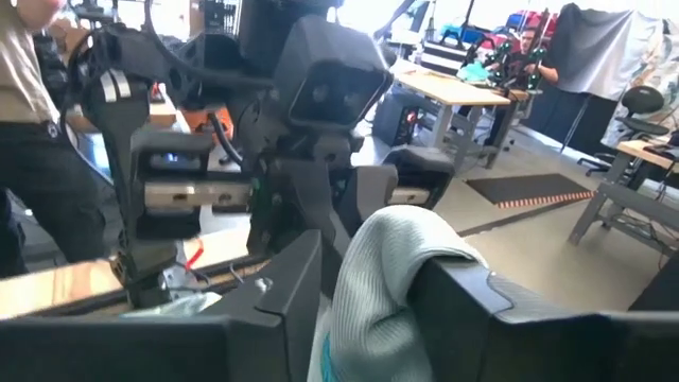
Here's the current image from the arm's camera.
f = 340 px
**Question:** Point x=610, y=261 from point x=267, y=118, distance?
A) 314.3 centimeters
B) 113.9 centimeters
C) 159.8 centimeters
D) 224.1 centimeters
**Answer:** A

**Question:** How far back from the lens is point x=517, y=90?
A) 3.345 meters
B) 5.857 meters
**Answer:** A

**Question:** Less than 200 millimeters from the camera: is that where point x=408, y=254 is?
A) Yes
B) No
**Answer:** A

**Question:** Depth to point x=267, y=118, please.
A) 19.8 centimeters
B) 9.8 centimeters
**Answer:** A

